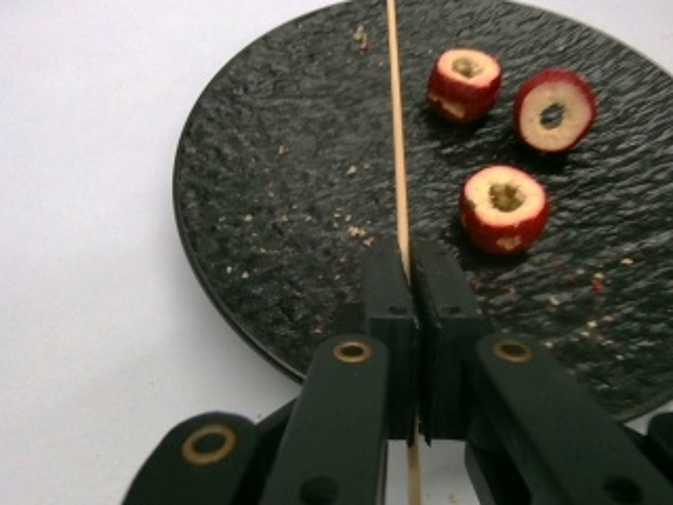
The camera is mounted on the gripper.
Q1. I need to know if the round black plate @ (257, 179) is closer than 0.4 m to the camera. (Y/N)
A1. Y

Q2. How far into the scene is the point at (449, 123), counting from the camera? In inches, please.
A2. around 7.6 in

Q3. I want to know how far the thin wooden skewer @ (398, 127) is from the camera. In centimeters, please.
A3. around 18.6 cm

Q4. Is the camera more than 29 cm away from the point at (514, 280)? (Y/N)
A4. N

